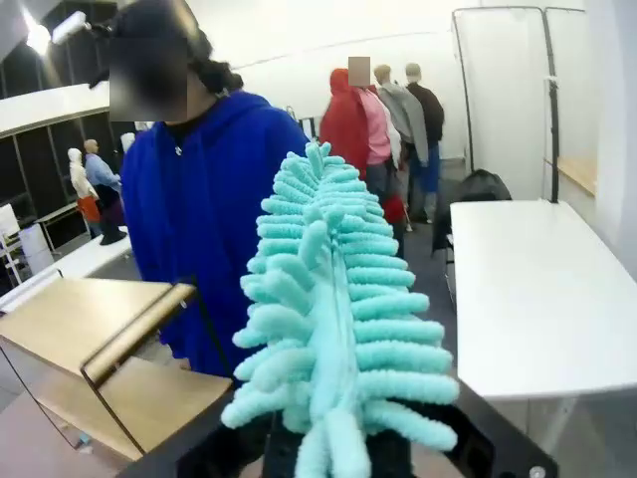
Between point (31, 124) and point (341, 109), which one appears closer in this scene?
point (341, 109)

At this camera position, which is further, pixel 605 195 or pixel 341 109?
pixel 341 109

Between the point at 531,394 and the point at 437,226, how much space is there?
197.7 centimetres

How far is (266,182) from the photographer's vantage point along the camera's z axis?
2.044ft

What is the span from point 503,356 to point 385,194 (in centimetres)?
179.6

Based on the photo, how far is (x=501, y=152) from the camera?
3.276 metres

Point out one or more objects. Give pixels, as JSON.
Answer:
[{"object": "teal duster", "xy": [333, 340]}]

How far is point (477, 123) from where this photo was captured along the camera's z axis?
3216 mm

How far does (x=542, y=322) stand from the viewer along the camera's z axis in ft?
2.424

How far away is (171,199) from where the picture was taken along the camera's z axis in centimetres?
66.1

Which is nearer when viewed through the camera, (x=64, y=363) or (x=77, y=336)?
(x=64, y=363)

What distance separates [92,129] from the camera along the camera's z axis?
5761mm

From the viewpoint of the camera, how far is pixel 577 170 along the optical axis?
178.7cm

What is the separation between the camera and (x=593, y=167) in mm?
1808

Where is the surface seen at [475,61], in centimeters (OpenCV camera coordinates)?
(152.4, -182.1, 294.5)

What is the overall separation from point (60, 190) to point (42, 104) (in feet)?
5.663

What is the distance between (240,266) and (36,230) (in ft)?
17.301

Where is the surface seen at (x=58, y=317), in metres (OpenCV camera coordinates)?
(-0.403, 0.108, 0.439)
